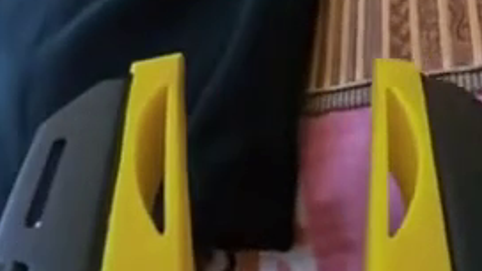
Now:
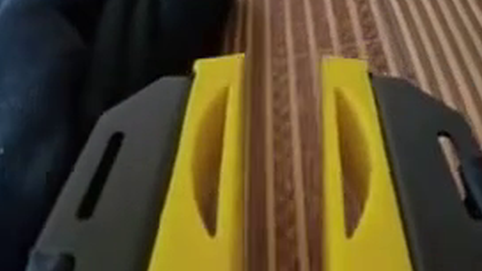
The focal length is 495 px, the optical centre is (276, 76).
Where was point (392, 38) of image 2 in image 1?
out of view
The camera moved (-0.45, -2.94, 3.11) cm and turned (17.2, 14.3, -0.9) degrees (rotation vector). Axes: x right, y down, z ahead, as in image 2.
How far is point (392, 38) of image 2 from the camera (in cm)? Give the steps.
Match in image 1: out of view, so can't triangulate
Estimated depth ≈ 28.7 cm
